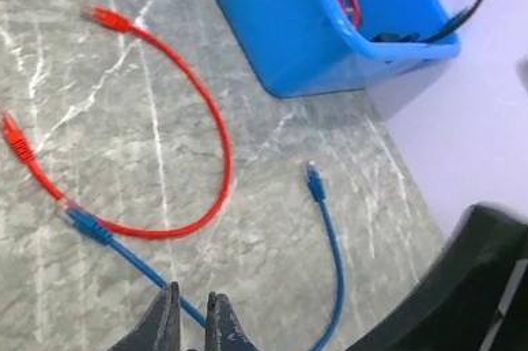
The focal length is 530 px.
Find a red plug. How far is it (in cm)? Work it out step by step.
Location: (108, 18)
Opposite edges: (83, 8), (131, 27)
Apparent size = √((131 - 83)² + (27 - 8)²) = 52 px
True size ≈ 4.3 cm
Depth = focal length × true size / apparent size = 530 × 4.3 / 52 = 43.8 cm
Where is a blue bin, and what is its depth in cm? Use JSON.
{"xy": [301, 45], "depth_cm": 52.3}
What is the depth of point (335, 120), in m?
0.655
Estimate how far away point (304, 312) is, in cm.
48.3
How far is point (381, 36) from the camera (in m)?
0.668
